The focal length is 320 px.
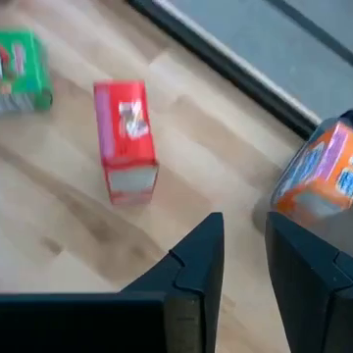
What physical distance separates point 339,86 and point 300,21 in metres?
0.377

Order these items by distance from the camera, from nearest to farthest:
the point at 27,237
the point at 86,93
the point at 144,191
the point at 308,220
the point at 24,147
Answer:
the point at 308,220
the point at 144,191
the point at 27,237
the point at 24,147
the point at 86,93

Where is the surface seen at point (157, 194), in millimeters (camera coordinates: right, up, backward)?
(-20, -20, -364)

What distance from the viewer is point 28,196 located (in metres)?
0.351

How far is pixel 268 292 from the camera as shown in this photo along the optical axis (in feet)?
1.141

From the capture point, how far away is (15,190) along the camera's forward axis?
1.152 ft

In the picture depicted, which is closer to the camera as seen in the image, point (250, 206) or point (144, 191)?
point (144, 191)

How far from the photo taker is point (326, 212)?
25.5 centimetres

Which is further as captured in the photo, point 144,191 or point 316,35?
point 316,35

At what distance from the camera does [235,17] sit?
4.739 feet

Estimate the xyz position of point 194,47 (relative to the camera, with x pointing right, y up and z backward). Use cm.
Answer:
(2.4, 16.5, -40.8)

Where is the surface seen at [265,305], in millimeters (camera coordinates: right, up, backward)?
(98, -143, -344)

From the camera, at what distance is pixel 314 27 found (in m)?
1.503

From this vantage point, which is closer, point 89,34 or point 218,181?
point 218,181

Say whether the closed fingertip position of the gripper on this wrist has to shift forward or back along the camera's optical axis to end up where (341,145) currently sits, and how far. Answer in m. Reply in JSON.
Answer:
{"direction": "forward", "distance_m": 0.148}

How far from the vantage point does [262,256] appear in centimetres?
35.8

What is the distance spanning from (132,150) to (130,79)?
194 millimetres

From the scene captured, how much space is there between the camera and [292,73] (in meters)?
1.409

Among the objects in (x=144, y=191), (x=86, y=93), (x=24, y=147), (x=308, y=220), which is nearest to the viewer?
(x=308, y=220)

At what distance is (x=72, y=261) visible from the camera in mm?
338

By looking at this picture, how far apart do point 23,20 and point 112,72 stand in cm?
12.1

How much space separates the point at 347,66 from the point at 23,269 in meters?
1.641

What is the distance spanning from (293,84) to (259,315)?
1.275m

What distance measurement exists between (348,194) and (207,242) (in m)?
0.207

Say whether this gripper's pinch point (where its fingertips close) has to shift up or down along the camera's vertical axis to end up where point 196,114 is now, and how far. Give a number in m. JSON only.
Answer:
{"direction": "up", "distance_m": 0.095}

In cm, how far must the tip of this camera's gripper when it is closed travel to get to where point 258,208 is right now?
27.6

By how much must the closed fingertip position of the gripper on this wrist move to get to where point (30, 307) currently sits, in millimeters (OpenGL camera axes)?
(-42, 3, 69)
